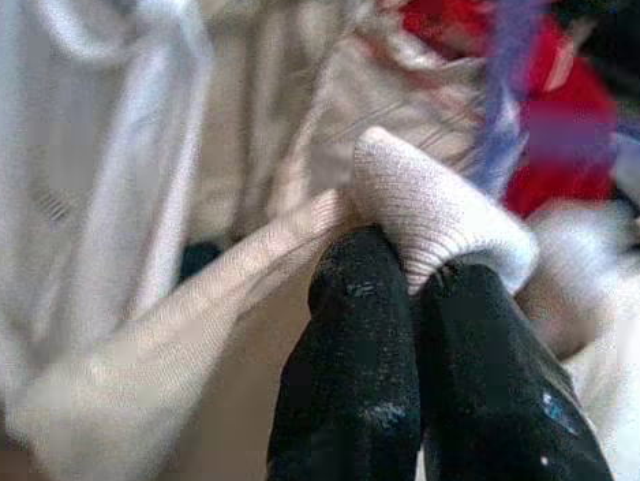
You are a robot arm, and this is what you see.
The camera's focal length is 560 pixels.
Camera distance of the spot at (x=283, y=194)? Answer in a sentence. Seen from the camera, the spot at (x=283, y=194) lies at a depth of 0.602 meters.
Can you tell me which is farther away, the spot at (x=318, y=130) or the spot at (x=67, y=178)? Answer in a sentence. In terms of distance to the camera, between the spot at (x=318, y=130) and the spot at (x=67, y=178) the larger belongs to the spot at (x=318, y=130).
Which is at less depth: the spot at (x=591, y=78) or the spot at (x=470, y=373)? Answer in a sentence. The nearer to the camera, of the spot at (x=591, y=78) and the spot at (x=470, y=373), is the spot at (x=470, y=373).
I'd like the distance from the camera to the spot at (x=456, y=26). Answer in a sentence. The spot at (x=456, y=26) is at a depth of 0.667 meters.
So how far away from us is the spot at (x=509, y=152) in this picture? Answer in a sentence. The range from the camera to the spot at (x=509, y=152) is 0.593 meters.
